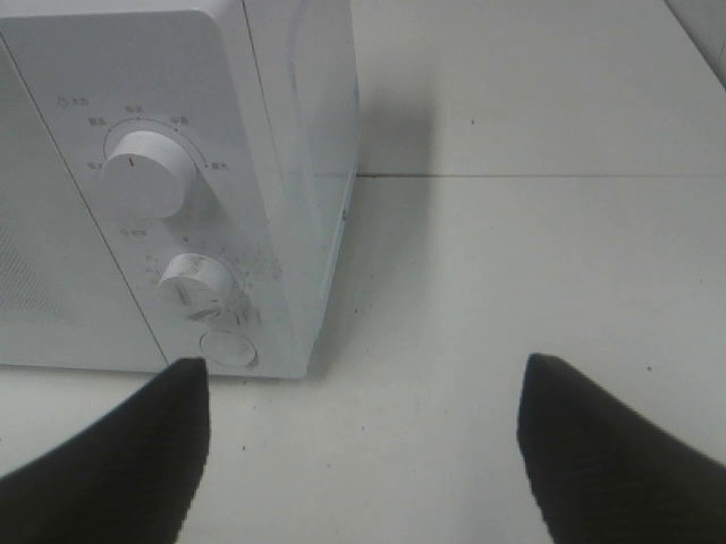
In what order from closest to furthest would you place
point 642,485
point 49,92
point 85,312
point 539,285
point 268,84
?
point 642,485 < point 49,92 < point 268,84 < point 85,312 < point 539,285

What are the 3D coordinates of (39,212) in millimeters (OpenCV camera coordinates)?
(-167, -19, 295)

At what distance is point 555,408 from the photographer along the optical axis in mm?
102

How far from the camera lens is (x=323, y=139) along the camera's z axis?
0.399m

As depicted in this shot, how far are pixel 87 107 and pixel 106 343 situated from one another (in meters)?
0.180

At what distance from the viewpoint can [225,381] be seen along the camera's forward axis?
395mm

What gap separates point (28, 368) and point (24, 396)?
0.024 meters

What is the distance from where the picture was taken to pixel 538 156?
565 millimetres

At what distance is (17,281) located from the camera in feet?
1.109

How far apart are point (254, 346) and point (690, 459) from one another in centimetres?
29.8

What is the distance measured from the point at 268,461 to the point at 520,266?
244mm

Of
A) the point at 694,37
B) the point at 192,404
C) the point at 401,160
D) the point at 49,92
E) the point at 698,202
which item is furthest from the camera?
the point at 694,37

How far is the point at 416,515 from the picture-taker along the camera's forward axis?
31.8cm

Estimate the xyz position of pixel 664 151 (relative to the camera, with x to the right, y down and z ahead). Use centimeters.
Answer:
(29.3, -9.6, 55.6)

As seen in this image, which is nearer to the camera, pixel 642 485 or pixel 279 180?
pixel 642 485

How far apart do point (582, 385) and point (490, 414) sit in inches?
10.83

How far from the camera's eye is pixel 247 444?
35.8 centimetres

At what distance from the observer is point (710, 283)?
43.2cm

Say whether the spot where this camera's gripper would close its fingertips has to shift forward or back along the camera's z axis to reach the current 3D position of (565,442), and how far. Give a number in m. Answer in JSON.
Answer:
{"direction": "back", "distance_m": 0.022}

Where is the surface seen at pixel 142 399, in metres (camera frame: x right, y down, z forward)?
(-0.037, 0.025, 0.096)

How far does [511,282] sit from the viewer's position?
1.463 ft

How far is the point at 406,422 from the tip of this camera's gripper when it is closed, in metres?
0.255

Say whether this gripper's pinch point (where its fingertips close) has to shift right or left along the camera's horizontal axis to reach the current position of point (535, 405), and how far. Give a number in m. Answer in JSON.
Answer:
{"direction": "right", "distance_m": 0.034}

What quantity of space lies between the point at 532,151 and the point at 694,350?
10.10 inches

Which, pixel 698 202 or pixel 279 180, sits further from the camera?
pixel 698 202

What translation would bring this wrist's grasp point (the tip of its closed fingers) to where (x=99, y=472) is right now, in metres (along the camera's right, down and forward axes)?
(-0.035, -0.002, -0.045)

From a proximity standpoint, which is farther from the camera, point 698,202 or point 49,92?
point 698,202
